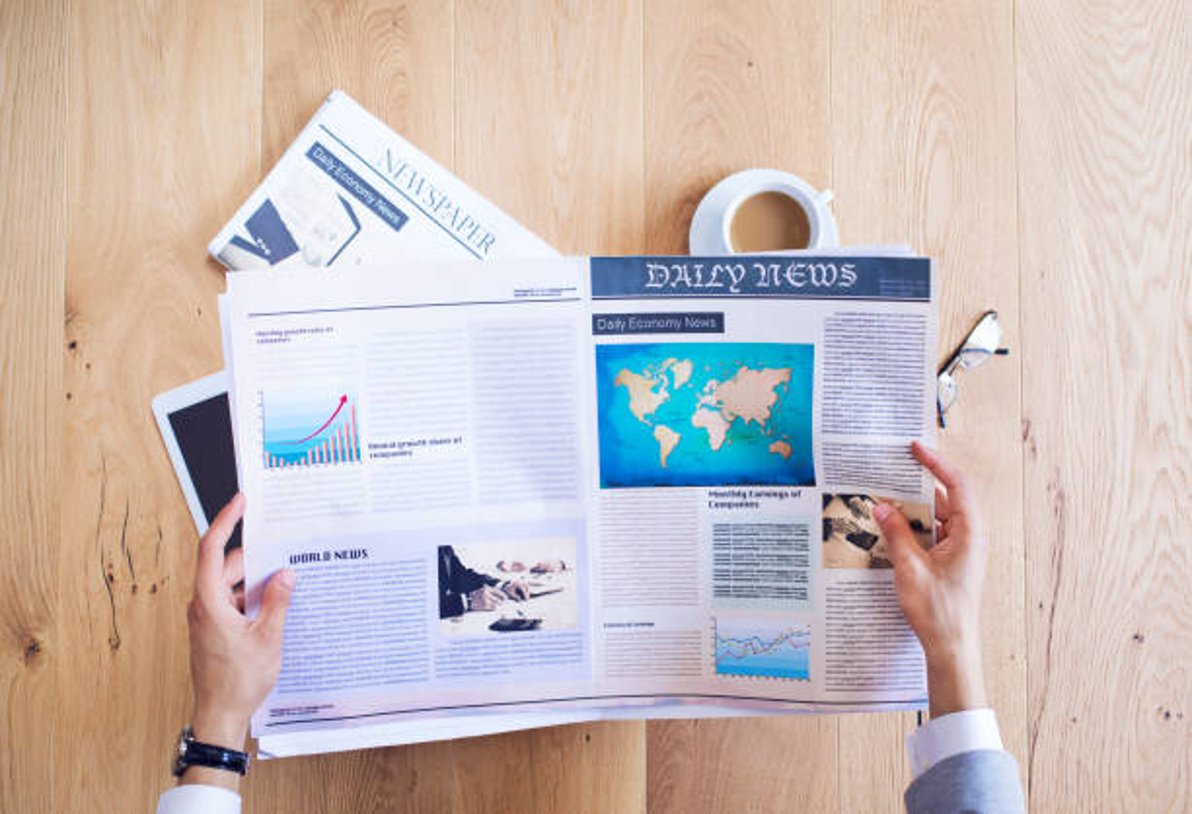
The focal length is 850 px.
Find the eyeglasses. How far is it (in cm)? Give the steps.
Position in the image: (968, 361)
Edge pixels: (939, 425), (996, 312)
Span in the image = √((996 - 939)² + (425 - 312)²) = 127 px
Actual span ≈ 12.6 cm
Depth = focal length × actual span / span in the image = 850 × 12.6 / 127 = 84.3 cm
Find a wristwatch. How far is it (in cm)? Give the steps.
Position in the image: (207, 756)
Edge pixels: (178, 750), (246, 764)
Span in the image = √((246 - 178)² + (764 - 750)²) = 69 px
Actual span ≈ 5.6 cm
Depth = focal length × actual span / span in the image = 850 × 5.6 / 69 = 69.0 cm
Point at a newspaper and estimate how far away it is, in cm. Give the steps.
Position in the image: (583, 487)
Edge pixels: (250, 505), (916, 464)
Span in the image = √((916 - 250)² + (505 - 464)²) = 667 px
Actual span ≈ 59.2 cm
Depth = focal length × actual span / span in the image = 850 × 59.2 / 667 = 75.4 cm
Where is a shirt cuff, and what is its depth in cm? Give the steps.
Position in the image: (951, 739)
Edge pixels: (906, 752), (996, 721)
Span in the image = √((996 - 906)² + (752 - 721)²) = 95 px
Actual span ≈ 7.8 cm
Depth = focal length × actual span / span in the image = 850 × 7.8 / 95 = 69.8 cm
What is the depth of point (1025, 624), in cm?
84.7
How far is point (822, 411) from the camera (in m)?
0.753
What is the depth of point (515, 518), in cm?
75.3
